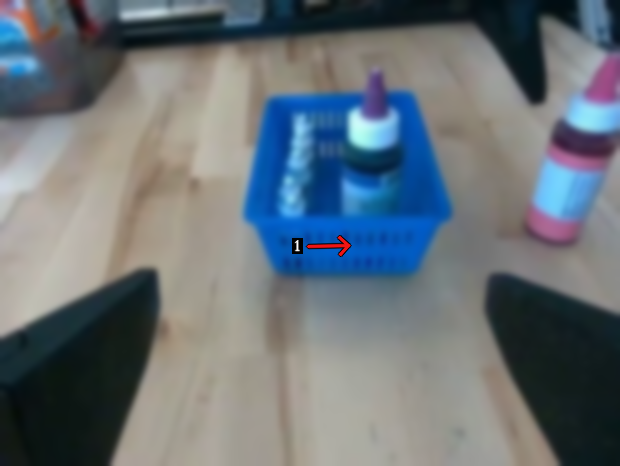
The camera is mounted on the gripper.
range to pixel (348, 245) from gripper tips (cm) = 17
